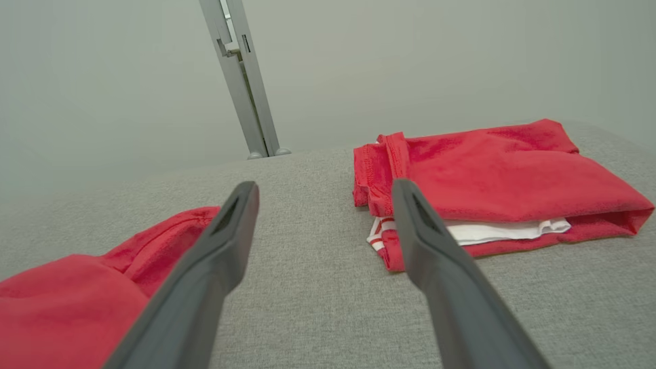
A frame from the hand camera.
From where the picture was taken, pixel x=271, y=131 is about 774 mm away.
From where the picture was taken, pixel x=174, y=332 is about 63 mm away.
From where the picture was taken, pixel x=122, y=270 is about 254 mm away.
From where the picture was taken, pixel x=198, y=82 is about 709 mm away.
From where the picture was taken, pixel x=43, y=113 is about 752 mm away.
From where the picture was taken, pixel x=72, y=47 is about 669 mm away.
